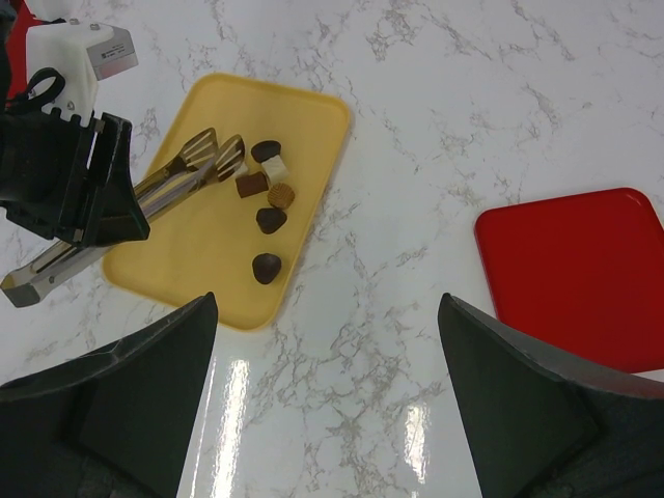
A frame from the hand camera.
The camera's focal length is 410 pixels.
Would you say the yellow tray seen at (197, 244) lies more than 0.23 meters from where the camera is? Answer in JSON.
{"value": true}
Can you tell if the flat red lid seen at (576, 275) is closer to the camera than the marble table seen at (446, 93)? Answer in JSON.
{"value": true}
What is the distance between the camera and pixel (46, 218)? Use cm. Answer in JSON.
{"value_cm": 28.3}
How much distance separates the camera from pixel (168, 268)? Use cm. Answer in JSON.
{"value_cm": 46.4}
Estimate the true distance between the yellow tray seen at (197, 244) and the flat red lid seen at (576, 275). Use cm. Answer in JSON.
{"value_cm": 41.1}
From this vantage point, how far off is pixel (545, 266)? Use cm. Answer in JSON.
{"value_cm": 41.6}
